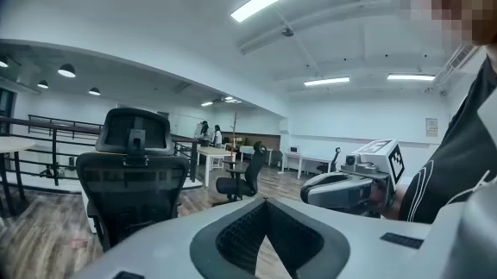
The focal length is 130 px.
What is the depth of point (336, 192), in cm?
14.7
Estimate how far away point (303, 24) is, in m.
1.895
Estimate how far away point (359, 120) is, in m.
3.612
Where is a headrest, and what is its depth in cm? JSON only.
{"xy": [147, 128], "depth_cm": 44.7}
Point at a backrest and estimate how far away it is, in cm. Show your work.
Pixel: (251, 176)
Edge pixels: (249, 186), (261, 141)
Size in the image = √((261 - 249)² + (186 - 141)²) = 47 px
Actual size ≈ 67.0 cm
Distance = focal length × actual size / size in the image = 130 × 67.0 / 47 = 185.3 cm
